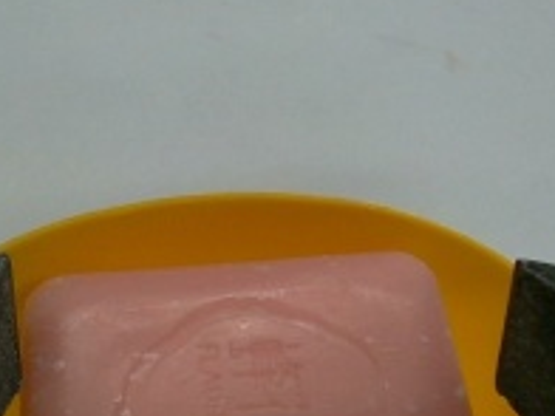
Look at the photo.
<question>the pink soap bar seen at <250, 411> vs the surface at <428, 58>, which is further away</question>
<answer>The surface at <428, 58>, it's more distant.</answer>
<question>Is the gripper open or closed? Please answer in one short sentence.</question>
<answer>The gripper is open.</answer>
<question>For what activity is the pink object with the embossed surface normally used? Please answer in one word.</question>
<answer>Washing</answer>
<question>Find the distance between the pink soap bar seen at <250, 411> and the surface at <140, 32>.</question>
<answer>Roughly 152 mm.</answer>
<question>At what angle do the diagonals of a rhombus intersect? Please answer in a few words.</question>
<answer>At a right angle</answer>
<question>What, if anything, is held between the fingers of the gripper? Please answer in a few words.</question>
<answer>Nothing is being held.</answer>
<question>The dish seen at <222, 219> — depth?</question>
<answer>Close to 118 mm.</answer>
